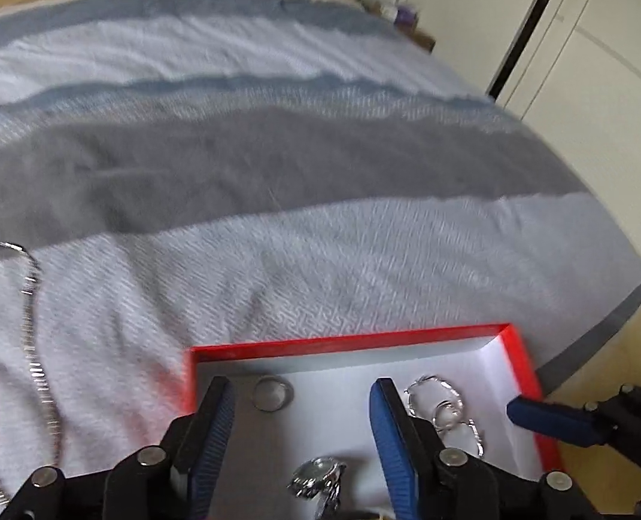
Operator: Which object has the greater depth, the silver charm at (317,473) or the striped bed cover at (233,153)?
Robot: the striped bed cover
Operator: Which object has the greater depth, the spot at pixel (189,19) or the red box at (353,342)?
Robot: the spot at pixel (189,19)
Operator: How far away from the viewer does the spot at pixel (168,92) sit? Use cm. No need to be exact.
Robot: ~35 cm
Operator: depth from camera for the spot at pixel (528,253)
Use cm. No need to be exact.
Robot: ~34 cm
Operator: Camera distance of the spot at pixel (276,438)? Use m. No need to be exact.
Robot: ~0.17 m
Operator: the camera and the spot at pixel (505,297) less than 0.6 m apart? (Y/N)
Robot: Y
